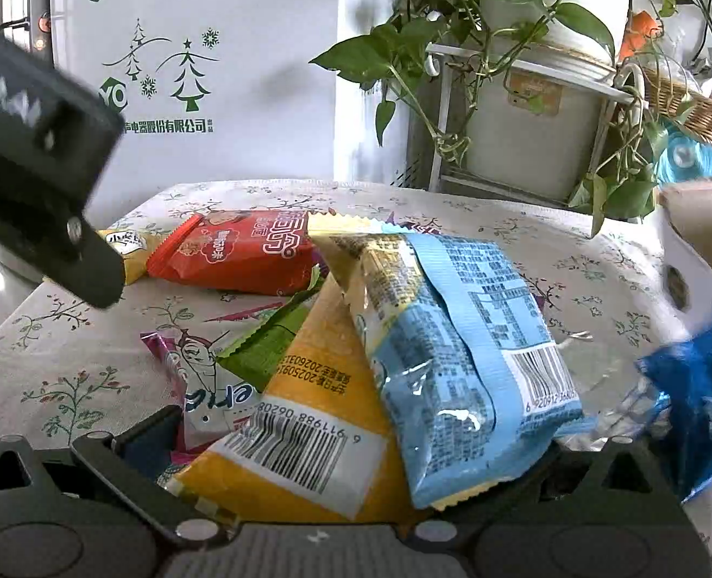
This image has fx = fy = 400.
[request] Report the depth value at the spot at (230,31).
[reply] About 34.6 centimeters.
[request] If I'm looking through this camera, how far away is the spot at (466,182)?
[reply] About 61.8 centimeters.
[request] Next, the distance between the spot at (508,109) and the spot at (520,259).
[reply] About 36.5 centimeters.
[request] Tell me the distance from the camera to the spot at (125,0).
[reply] About 35.4 centimeters.
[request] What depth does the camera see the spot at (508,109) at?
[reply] About 54.1 centimeters.
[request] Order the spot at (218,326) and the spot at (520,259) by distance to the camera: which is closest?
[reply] The spot at (218,326).
